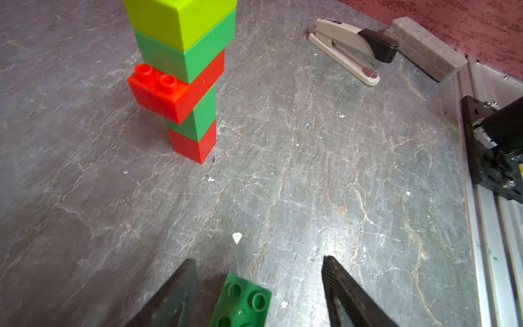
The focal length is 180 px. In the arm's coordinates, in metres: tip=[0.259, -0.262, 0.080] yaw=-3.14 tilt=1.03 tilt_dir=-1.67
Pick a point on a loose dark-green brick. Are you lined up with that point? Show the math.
Loose dark-green brick: pixel (243, 300)
Where the gripper would land if lowered vertically: (245, 272)
Offset right in the picture: about -0.004 m
Offset up in the picture: about -0.016 m
Picture right, in the arm's axes = (cos(yaw), sin(yaw)) = (cos(-3.14), sin(-3.14)) = (-1.000, -0.002)
Picture up, in the arm's axes = (-sin(yaw), cos(yaw)) = (0.002, -1.000)
Move = offset right * picture right + offset up * picture up = -0.004 * (-1.000, -0.002) + (-0.016) * (0.002, -1.000) = (0.004, 0.016) m
Goal = tip + move = (0.259, -0.262) + (0.004, 0.016) = (0.263, -0.246) m
Distance to move = sqrt(0.004^2 + 0.016^2) = 0.016 m
Lined up (within 0.02 m)? 0.016 < 0.02, so yes
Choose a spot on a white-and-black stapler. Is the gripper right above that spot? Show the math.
White-and-black stapler: pixel (354, 48)
Where the gripper would land if lowered vertically: (245, 272)
Offset right in the picture: about 0.171 m
Offset up in the picture: about 0.314 m
Picture right, in the arm's axes = (cos(yaw), sin(yaw)) = (cos(-3.14), sin(-3.14)) = (-1.000, -0.002)
Picture up, in the arm's axes = (-sin(yaw), cos(yaw)) = (0.002, -1.000)
Move = offset right * picture right + offset up * picture up = 0.171 * (-1.000, -0.002) + 0.314 * (0.002, -1.000) = (-0.170, -0.314) m
Goal = tip + move = (0.259, -0.262) + (-0.170, -0.314) = (0.089, -0.576) m
Distance to move = sqrt((-0.170)^2 + (-0.314)^2) = 0.357 m
Lined up (within 0.02 m)? 0.357 >= 0.02, so no
